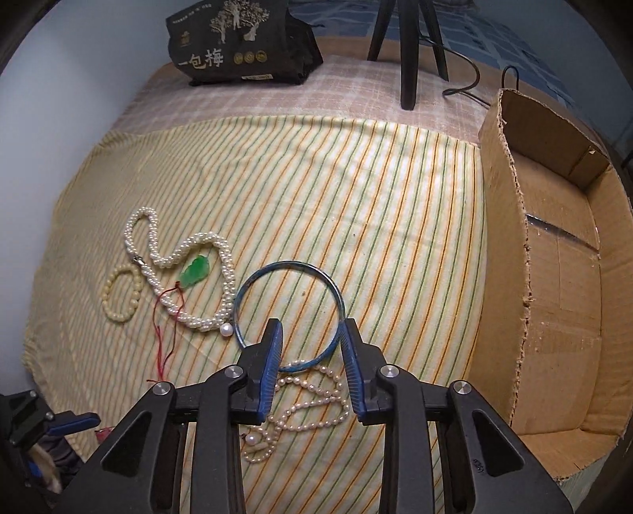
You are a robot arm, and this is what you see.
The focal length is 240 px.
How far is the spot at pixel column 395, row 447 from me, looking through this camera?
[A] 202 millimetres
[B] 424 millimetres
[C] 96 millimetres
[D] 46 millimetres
D

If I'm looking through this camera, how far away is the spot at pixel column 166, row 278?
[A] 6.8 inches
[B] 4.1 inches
A

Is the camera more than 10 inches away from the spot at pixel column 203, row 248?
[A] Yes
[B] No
B

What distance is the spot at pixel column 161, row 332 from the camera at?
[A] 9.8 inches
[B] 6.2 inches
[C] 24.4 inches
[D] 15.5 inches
B

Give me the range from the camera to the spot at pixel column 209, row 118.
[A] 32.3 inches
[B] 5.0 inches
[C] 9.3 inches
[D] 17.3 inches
C

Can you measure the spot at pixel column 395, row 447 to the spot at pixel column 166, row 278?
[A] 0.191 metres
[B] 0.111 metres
A

